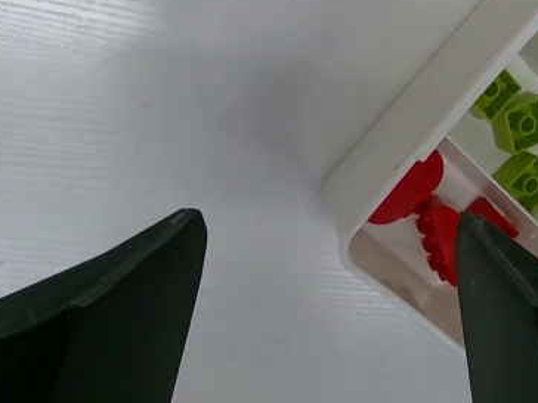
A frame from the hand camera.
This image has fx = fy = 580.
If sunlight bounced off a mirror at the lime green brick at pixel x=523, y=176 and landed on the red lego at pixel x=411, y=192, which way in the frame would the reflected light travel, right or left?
left

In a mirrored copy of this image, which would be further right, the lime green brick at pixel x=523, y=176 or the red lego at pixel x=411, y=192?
the red lego

